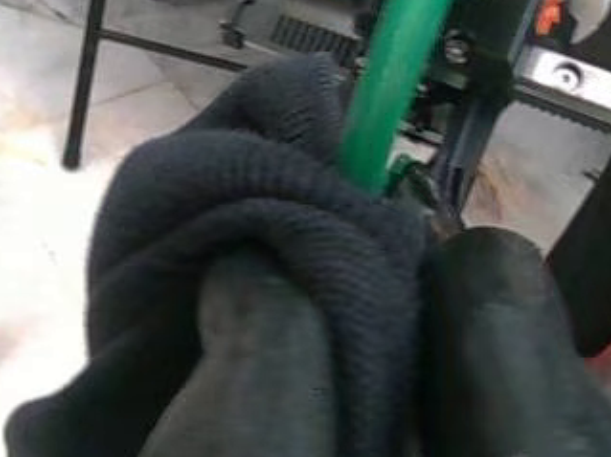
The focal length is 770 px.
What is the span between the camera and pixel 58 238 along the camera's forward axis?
976 millimetres

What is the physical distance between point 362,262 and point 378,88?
0.085 feet

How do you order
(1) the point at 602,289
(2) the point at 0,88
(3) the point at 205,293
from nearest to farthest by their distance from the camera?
(3) the point at 205,293, (1) the point at 602,289, (2) the point at 0,88

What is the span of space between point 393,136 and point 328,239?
0.079ft

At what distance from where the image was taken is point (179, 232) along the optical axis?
87 mm

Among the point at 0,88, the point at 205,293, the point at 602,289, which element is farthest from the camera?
the point at 0,88

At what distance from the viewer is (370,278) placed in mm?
74

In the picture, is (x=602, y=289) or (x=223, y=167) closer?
(x=223, y=167)

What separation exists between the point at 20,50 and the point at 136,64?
0.569ft

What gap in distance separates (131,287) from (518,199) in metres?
1.170

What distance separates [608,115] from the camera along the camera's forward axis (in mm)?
163

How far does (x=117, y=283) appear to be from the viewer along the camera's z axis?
0.319ft

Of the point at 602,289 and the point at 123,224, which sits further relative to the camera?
the point at 602,289

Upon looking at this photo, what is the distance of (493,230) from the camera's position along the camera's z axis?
8.8 cm

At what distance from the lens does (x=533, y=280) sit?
7.9 centimetres

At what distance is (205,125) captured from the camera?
0.364 feet

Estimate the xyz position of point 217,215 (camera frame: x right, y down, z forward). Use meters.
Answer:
(-0.009, -0.001, 0.083)

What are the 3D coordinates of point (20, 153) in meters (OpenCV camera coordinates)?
(-0.387, -0.100, 1.041)

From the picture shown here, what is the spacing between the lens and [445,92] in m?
0.176

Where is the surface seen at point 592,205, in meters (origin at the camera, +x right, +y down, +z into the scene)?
(0.282, -0.022, 0.748)

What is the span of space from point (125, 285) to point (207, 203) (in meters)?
0.019
